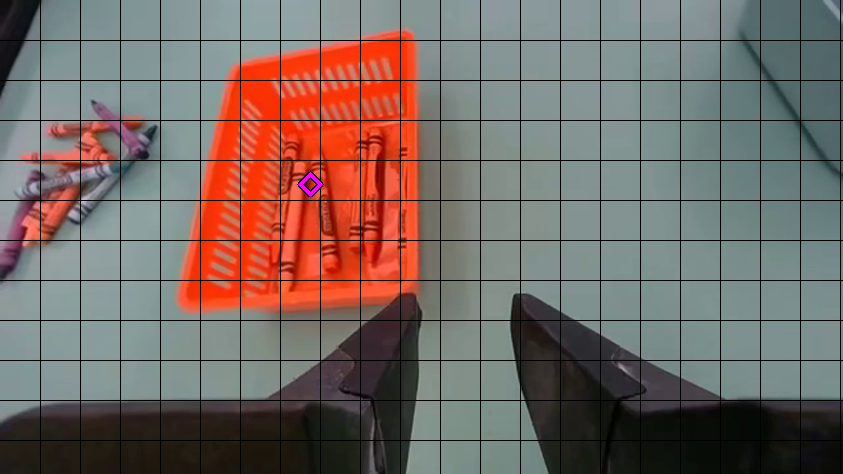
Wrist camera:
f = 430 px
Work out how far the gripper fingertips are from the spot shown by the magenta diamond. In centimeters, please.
20.5 centimeters in a straight line.
